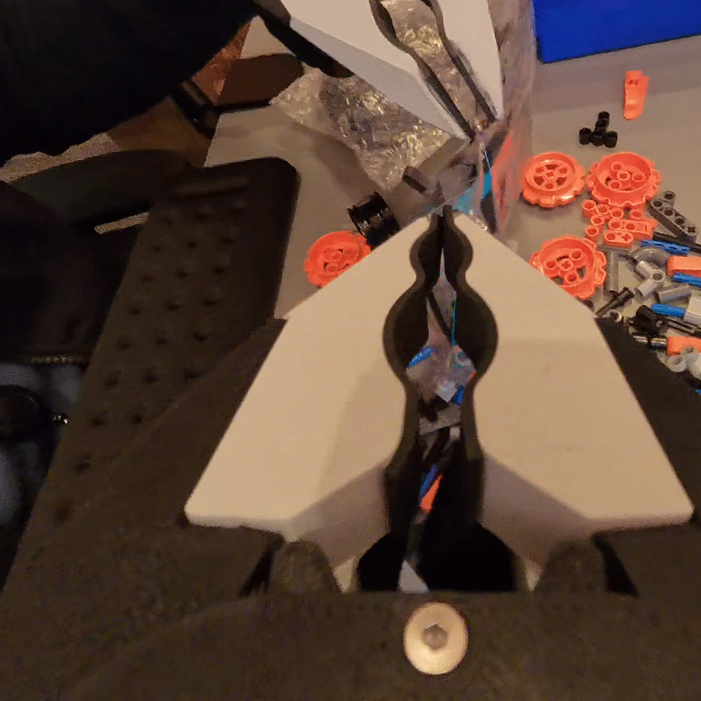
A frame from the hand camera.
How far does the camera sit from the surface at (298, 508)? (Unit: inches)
approx. 2.7 in
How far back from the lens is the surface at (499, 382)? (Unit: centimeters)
approx. 8.1 cm
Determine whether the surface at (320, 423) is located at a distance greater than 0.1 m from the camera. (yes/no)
no
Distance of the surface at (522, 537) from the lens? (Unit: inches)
approx. 2.9 in
